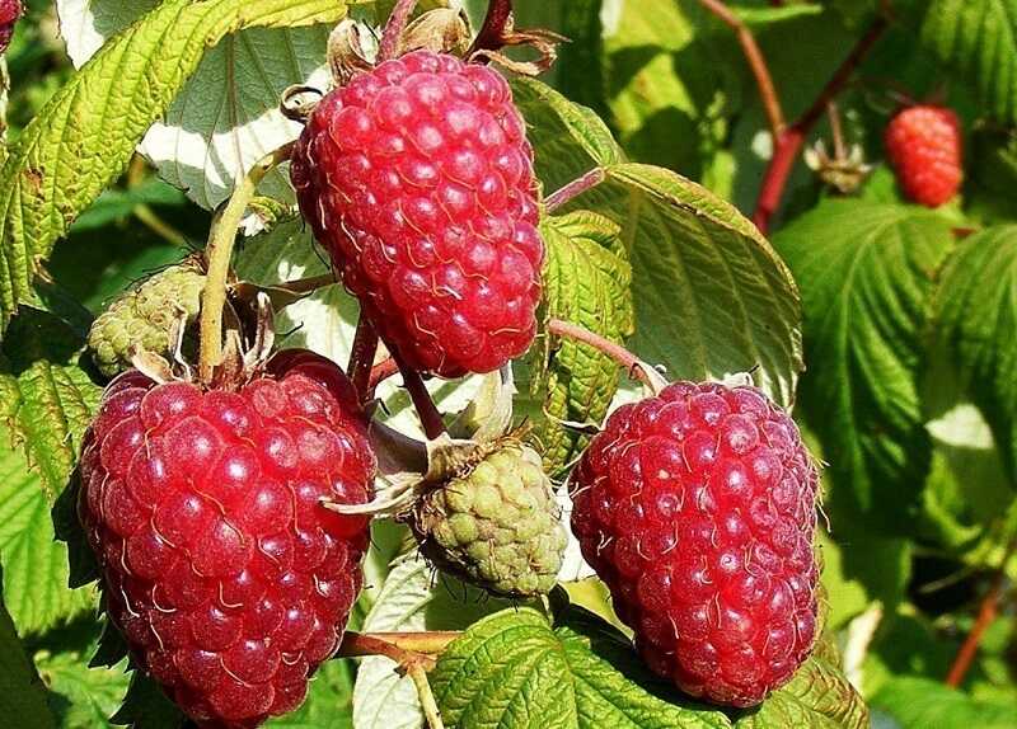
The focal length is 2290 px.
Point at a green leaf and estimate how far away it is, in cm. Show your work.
Position in the image: (866, 348)
Edge pixels: (858, 201), (873, 523)
Size in pixels = sqrt((873 - 858)**2 + (523 - 201)**2) = 322 px
True size ~ 4.7 cm
Distance = focal length * true size / size in pixels = 2290 * 4.7 / 322 = 33.4 cm
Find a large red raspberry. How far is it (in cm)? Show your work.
Position in the image: (427, 208)
Edge pixels: (382, 64), (481, 371)
Size in pixels = sqrt((481 - 382)**2 + (371 - 64)**2) = 323 px
True size ~ 2.4 cm
Distance = focal length * true size / size in pixels = 2290 * 2.4 / 323 = 17.0 cm
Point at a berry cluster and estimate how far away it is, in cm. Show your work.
Position in the image: (704, 537)
Edge pixels: (666, 387), (750, 705)
Size in pixels = sqrt((750 - 666)**2 + (705 - 387)**2) = 329 px
True size ~ 2.7 cm
Distance = focal length * true size / size in pixels = 2290 * 2.7 / 329 = 18.8 cm
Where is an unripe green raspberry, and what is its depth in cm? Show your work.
Position in the image: (495, 523)
Edge pixels: (435, 485), (559, 567)
Size in pixels = sqrt((559 - 435)**2 + (567 - 485)**2) = 149 px
True size ~ 1.2 cm
Distance = focal length * true size / size in pixels = 2290 * 1.2 / 149 = 18.4 cm
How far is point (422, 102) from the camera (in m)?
0.172
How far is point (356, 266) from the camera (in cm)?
17.2
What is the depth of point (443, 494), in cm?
17.9
